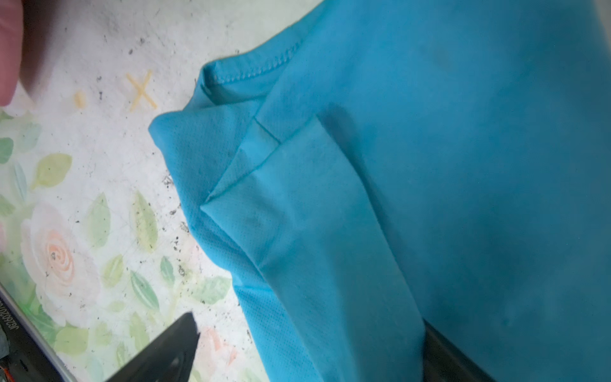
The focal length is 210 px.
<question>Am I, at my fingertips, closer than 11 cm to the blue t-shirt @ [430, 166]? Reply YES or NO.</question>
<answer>YES.</answer>
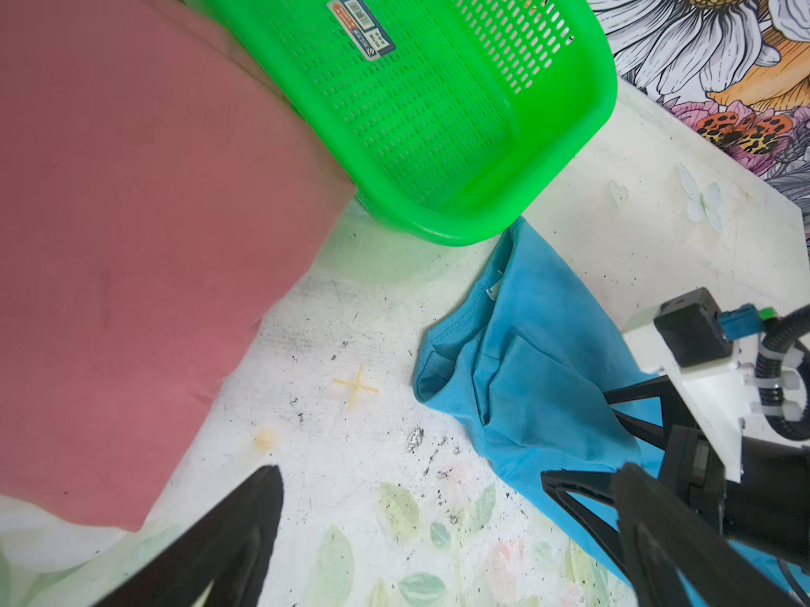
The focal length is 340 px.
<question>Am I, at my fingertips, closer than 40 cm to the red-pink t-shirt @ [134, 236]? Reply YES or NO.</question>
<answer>YES.</answer>
